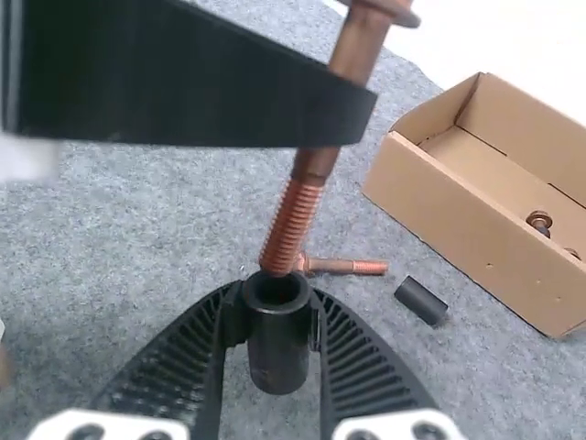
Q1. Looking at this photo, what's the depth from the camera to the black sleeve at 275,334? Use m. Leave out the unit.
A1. 0.119

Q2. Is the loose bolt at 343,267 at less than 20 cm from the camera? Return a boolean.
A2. false

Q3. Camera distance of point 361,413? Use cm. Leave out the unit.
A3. 8.1

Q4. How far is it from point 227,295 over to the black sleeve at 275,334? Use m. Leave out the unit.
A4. 0.018

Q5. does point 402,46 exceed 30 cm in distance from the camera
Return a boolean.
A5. true

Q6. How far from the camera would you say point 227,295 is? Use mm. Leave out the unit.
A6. 120

